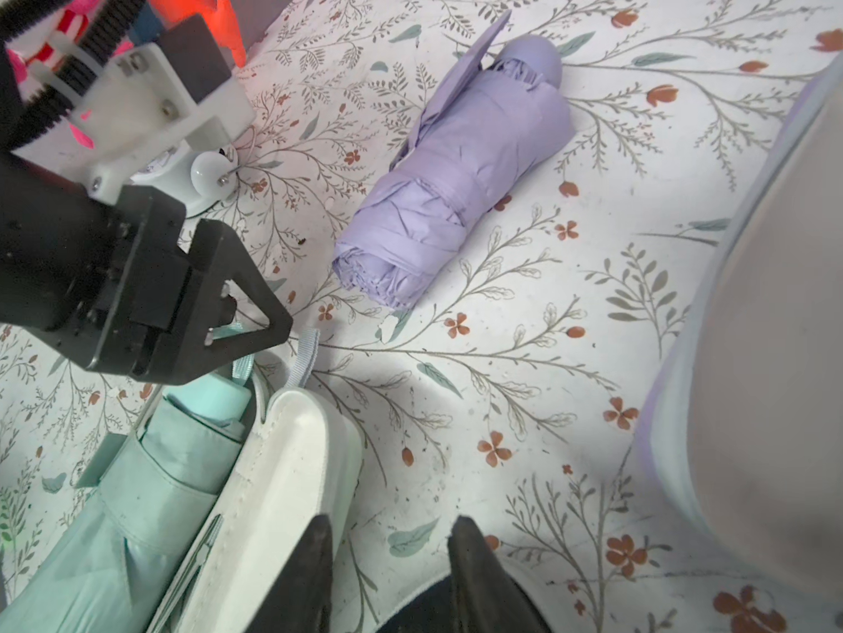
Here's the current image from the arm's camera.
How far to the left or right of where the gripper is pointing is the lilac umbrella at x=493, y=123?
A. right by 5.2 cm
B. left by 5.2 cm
A
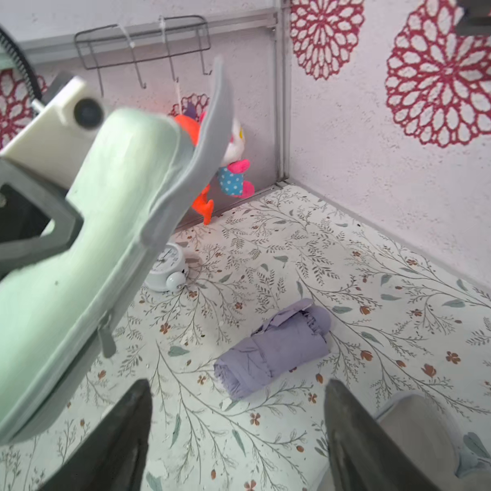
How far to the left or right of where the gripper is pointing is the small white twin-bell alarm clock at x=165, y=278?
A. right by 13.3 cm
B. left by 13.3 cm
B
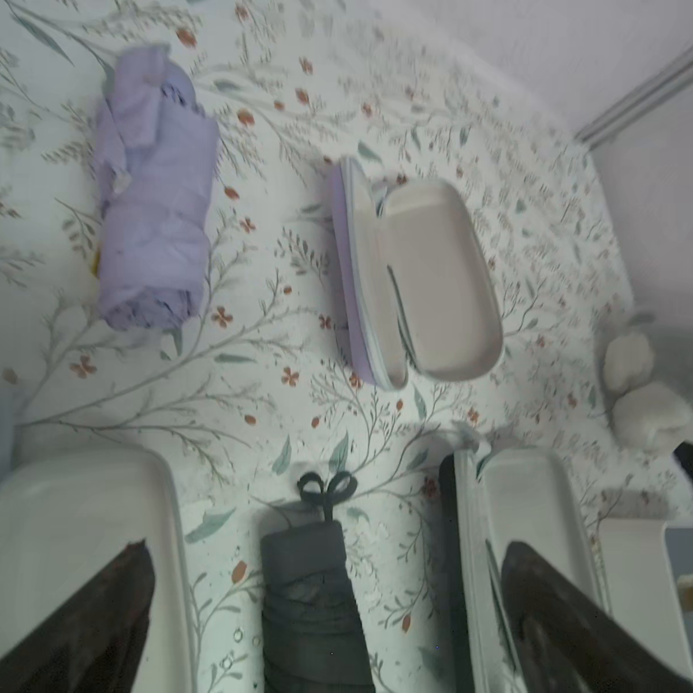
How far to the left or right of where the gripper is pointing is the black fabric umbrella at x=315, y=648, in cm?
Left by 1.2 cm
